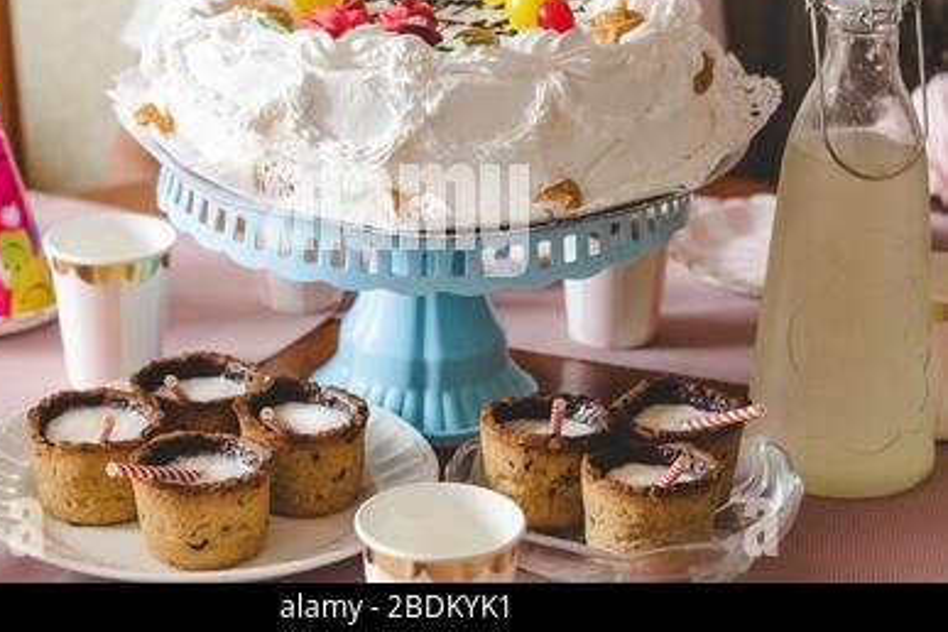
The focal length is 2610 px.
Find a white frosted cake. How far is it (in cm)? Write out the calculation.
Pixel: (442, 72)
Edges: (123, 77), (775, 86)
Apparent size = sqrt((775 - 123)^2 + (86 - 77)^2) = 652 px
True size ≈ 34.4 cm
Distance from the camera = focal length * true size / apparent size = 2610 * 34.4 / 652 = 137.7 cm
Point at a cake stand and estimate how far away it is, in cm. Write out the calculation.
Pixel: (417, 290)
Edges: (167, 216), (667, 241)
Apparent size = sqrt((667 - 167)^2 + (241 - 216)^2) = 501 px
True size ≈ 26.5 cm
Distance from the camera = focal length * true size / apparent size = 2610 * 26.5 / 501 = 138.1 cm
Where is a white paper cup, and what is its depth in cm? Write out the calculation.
Pixel: (109, 292)
Edges: (106, 383), (113, 214)
Apparent size = sqrt((113 - 106)^2 + (383 - 214)^2) = 169 px
True size ≈ 9.4 cm
Distance from the camera = focal length * true size / apparent size = 2610 * 9.4 / 169 = 145.2 cm
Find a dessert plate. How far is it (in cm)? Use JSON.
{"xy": [123, 547], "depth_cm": 128.0}
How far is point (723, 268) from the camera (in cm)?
163.0
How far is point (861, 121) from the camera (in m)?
1.323
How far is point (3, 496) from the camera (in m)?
1.317
